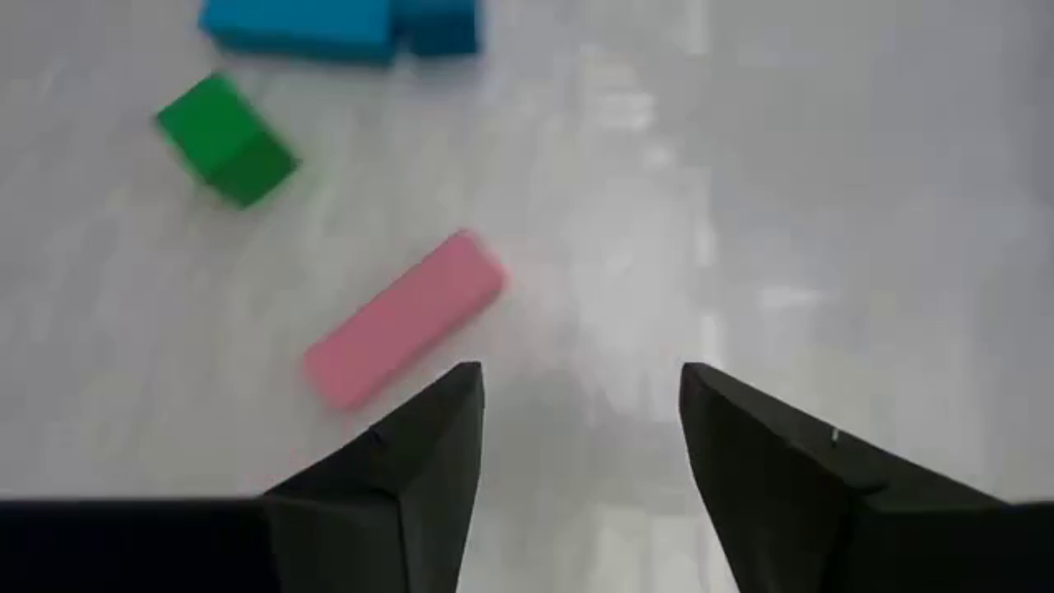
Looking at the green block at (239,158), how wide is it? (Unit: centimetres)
roughly 2.7 centimetres
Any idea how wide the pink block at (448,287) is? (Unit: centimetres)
Just about 2.5 centimetres.
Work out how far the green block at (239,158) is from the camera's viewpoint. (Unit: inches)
Looks like 7.2 inches.
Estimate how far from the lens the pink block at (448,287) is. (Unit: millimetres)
Looks like 188 millimetres.
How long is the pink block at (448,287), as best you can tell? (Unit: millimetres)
74 millimetres.
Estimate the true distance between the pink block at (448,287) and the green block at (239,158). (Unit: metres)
They're about 0.084 metres apart.
